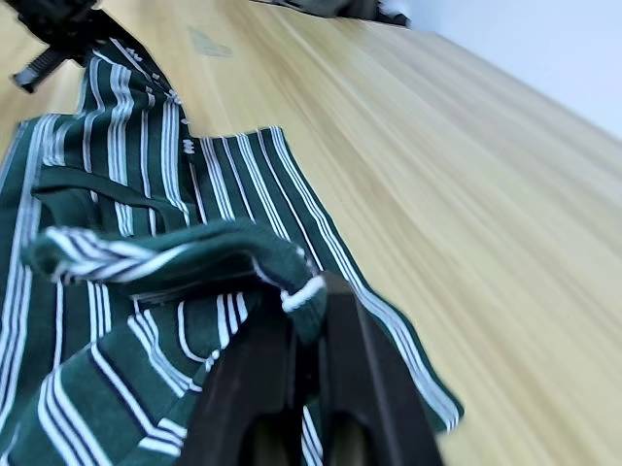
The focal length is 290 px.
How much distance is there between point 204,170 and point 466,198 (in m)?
0.280

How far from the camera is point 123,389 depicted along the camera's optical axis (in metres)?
0.138

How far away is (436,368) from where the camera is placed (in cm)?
19.2

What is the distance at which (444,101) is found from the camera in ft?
1.709

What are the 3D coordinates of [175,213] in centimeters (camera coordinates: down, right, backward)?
(-2.8, -9.7, -21.4)

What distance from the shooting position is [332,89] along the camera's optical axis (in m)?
0.454

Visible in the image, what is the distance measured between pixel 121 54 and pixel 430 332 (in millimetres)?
341

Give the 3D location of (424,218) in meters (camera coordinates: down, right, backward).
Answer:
(-0.033, 0.114, -0.294)

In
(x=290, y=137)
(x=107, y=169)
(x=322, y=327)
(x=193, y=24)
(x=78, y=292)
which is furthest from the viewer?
(x=193, y=24)

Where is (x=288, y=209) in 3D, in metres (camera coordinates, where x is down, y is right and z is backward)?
(-0.038, -0.019, -0.259)

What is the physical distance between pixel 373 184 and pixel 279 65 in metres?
0.299

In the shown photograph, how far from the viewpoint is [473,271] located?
0.259m

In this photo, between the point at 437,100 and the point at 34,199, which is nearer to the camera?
the point at 34,199

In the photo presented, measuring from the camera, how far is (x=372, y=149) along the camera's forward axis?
36.1 cm

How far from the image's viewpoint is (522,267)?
276 millimetres

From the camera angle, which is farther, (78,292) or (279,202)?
(279,202)

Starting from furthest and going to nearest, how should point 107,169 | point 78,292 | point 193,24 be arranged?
point 193,24, point 107,169, point 78,292

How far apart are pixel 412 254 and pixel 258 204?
0.141 metres

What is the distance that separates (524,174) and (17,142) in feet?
1.805

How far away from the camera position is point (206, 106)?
1.123 feet

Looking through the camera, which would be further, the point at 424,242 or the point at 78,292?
the point at 424,242

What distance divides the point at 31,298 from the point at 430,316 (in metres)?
0.252

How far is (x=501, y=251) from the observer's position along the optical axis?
0.284 metres
